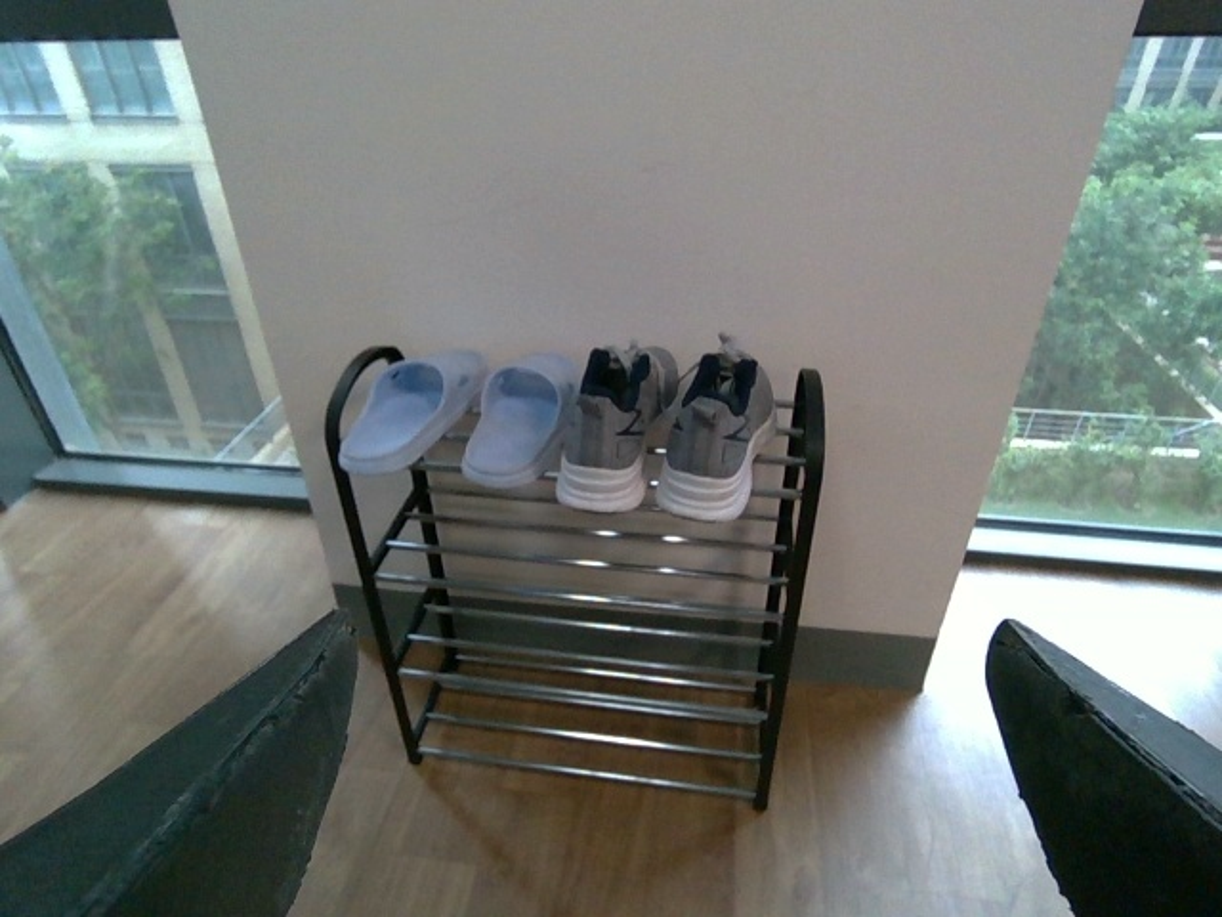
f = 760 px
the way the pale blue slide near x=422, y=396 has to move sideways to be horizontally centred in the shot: right.
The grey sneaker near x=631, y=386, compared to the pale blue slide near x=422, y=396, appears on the right side in the image.
